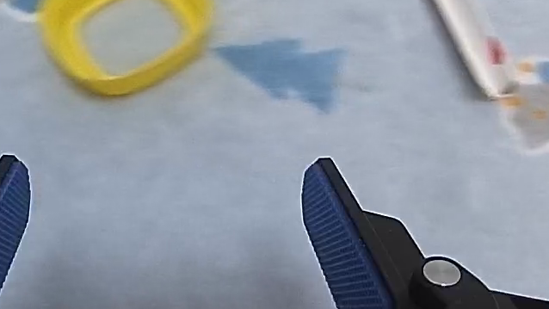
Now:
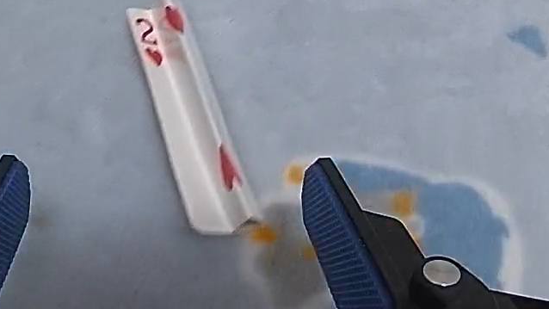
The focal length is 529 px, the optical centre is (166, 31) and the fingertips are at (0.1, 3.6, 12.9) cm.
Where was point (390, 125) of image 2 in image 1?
out of view
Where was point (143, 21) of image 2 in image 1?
out of view
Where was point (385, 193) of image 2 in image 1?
out of view
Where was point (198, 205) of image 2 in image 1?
[482, 75]
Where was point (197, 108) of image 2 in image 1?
[469, 18]
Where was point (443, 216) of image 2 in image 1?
out of view
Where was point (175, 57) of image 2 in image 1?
out of view
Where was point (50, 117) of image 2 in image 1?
[362, 21]
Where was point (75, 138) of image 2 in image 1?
[383, 35]
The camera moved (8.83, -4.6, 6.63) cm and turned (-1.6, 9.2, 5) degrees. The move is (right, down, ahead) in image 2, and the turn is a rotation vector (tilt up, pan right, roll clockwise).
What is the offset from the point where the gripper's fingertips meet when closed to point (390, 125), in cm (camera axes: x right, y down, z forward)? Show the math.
Match in image 1: out of view, so can't triangulate
Estimated depth ≈ 15.9 cm
Right of the camera ≈ 7.3 cm
Down from the camera ≈ 3.0 cm
From the fingertips = (right, down, depth) - fingertips = (7.3, 3.0, 15.9) - (0.1, 3.6, 12.9) = (7.2, -0.6, 3.0) cm
Would closing now pinch that exact spot? no
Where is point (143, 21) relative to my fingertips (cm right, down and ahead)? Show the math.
Match in image 1: out of view, so can't triangulate
Estimated depth ≈ 18.4 cm
Right of the camera = (x - centre x) * depth / focal length = (143 - 166) * 18.4 / 529 = -0.8 cm
Down from the camera = (y - centre y) * depth / focal length = (21 - 31) * 18.4 / 529 = -0.3 cm
From the fingertips = (right, down, depth) - fingertips = (-0.8, -0.3, 18.4) - (0.1, 3.6, 12.9) = (-0.9, -3.9, 5.5) cm
Would closing now pinch that exact spot? no
